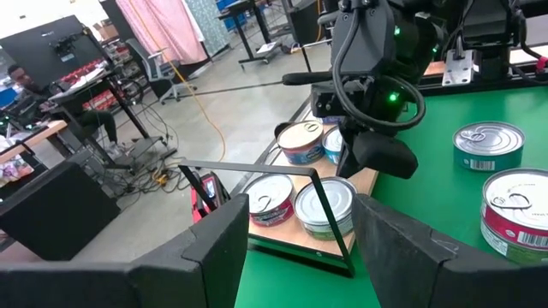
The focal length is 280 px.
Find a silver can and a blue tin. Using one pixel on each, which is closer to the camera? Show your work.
Silver can: at (271, 192), depth ≈ 41.9 cm
Blue tin: at (300, 138), depth ≈ 49.3 cm
Comparison: 41.9 < 49.3
Answer: silver can
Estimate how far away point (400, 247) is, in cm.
7.1
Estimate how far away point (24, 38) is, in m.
2.33
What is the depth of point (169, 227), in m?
2.00
